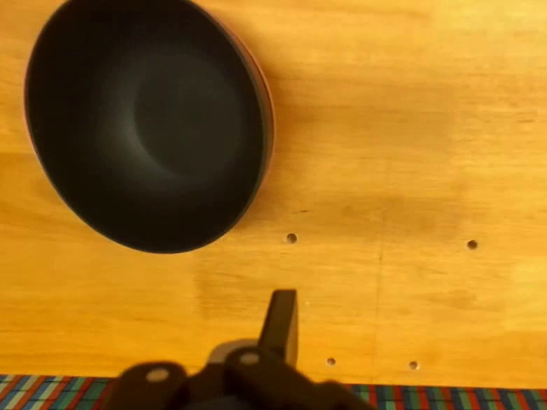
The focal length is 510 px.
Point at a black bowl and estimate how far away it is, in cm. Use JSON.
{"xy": [155, 132], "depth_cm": 41.1}
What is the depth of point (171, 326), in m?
0.48
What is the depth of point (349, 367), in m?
0.50
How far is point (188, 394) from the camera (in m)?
0.11
